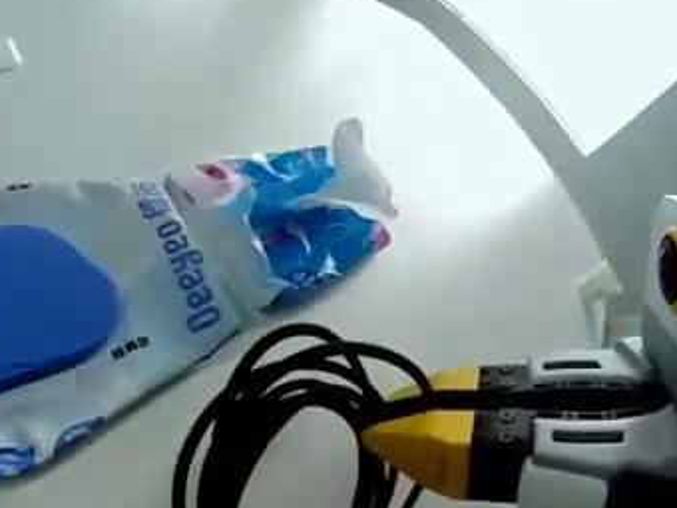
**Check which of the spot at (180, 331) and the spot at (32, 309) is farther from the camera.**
The spot at (180, 331)

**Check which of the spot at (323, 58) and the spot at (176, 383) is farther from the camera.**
The spot at (323, 58)

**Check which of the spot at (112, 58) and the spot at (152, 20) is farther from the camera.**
The spot at (152, 20)

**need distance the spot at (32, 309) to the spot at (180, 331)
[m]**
Approximately 0.070 metres

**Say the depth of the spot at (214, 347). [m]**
Approximately 0.191 metres

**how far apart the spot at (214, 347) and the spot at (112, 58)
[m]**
Approximately 0.245 metres

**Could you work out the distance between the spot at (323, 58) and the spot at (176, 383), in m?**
Approximately 0.410 metres

